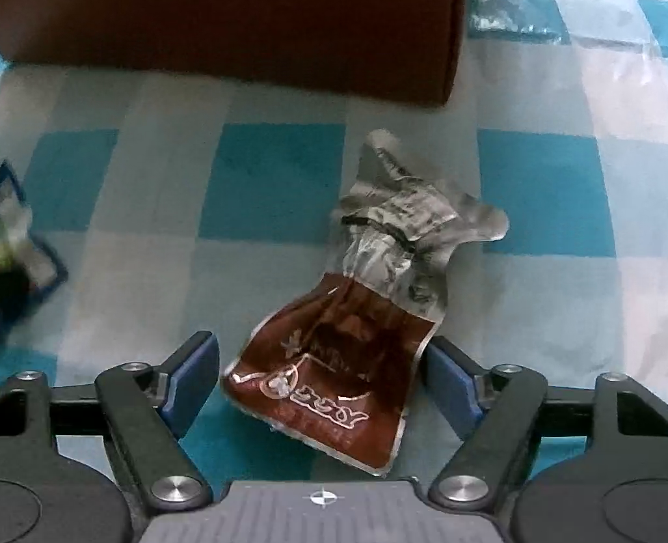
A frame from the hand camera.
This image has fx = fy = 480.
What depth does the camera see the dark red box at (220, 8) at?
The camera is 16.7cm from the dark red box at (220, 8).
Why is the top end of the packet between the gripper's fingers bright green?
The top end of that packet is not green; it is silver.
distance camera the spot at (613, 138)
17.8cm from the camera.
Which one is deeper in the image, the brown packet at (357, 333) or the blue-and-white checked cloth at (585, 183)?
The blue-and-white checked cloth, I'd say.
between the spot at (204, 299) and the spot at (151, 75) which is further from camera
The spot at (151, 75) is deeper.
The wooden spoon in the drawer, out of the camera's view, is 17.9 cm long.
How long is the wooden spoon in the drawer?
The wooden spoon in the drawer is 17.9 cm long.
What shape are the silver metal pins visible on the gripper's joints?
The silver metal pins are round.
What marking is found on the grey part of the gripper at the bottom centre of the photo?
It has a small white circular mark with a cross through it.
